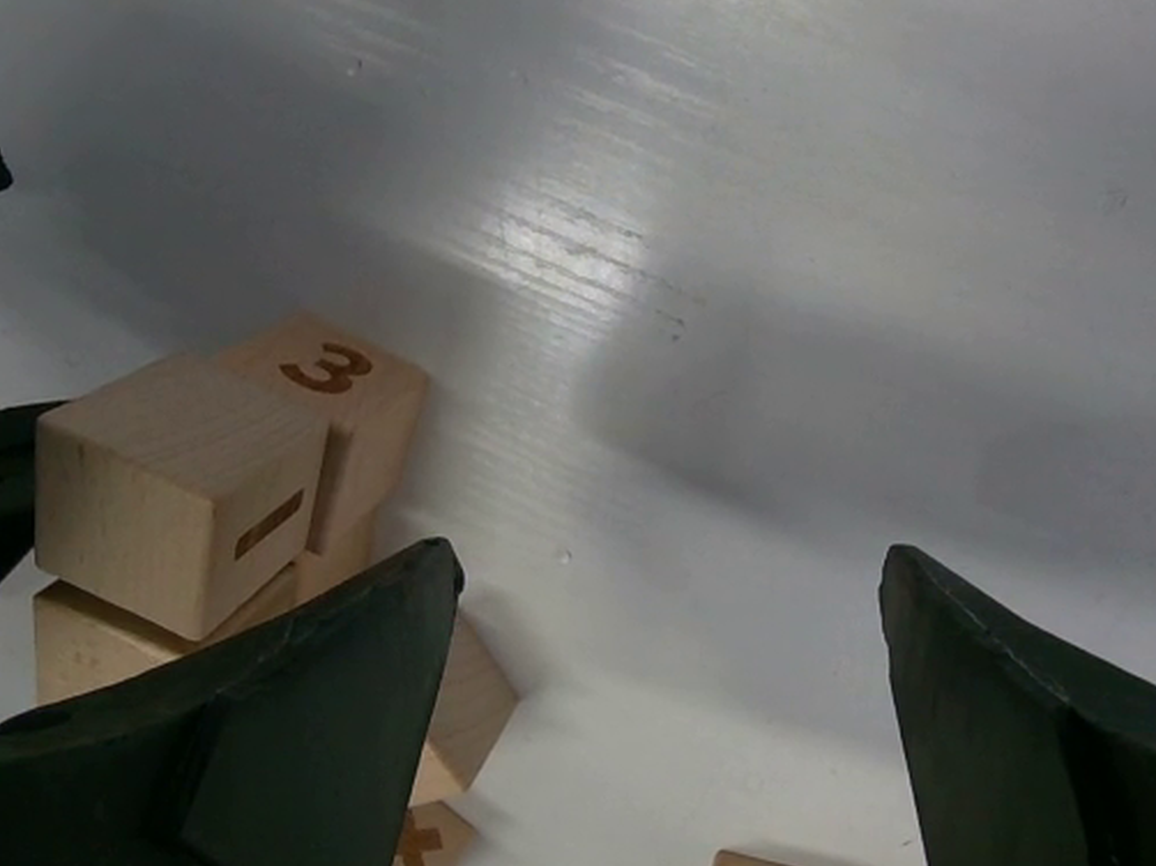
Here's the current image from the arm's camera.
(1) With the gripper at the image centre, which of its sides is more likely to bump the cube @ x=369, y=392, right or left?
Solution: Left.
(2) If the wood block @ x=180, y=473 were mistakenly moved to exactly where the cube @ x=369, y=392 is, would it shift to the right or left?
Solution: Right.
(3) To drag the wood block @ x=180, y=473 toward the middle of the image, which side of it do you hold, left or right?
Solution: Right.
